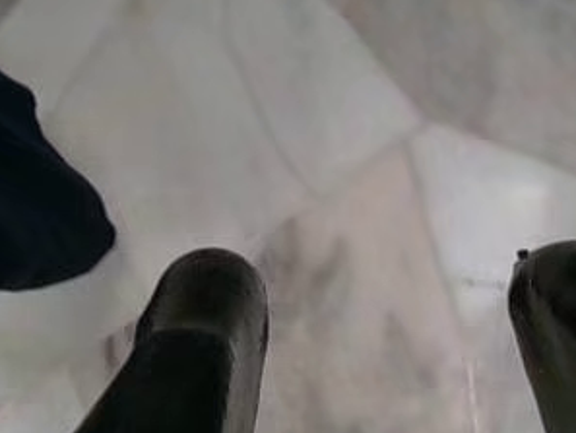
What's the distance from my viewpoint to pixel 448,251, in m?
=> 0.691 meters
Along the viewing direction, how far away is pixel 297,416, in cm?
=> 67.5 centimeters
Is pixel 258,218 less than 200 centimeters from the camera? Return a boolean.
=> true
